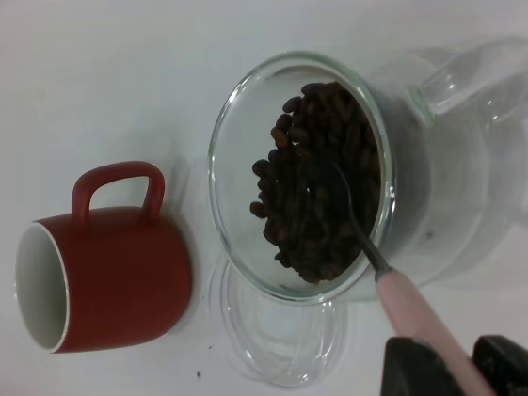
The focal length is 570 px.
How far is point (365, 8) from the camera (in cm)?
26.3
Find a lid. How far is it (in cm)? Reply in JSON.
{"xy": [280, 344], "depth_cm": 31.8}
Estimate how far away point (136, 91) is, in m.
0.405
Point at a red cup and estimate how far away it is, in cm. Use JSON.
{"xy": [104, 274], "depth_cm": 32.6}
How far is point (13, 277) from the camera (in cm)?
60.5
